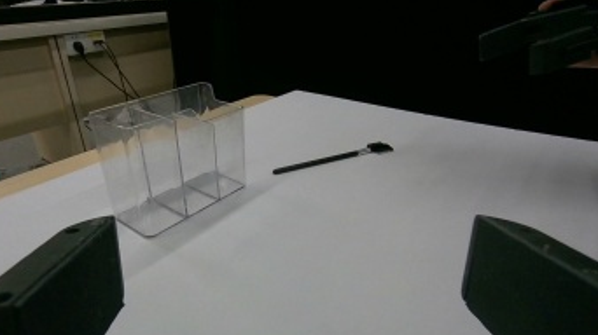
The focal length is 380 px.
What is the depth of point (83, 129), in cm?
167.0
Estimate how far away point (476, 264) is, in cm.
9.6
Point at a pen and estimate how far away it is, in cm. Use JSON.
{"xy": [376, 147], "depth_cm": 47.8}
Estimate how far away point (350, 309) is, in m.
0.254
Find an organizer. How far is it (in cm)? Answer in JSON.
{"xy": [168, 135], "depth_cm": 30.1}
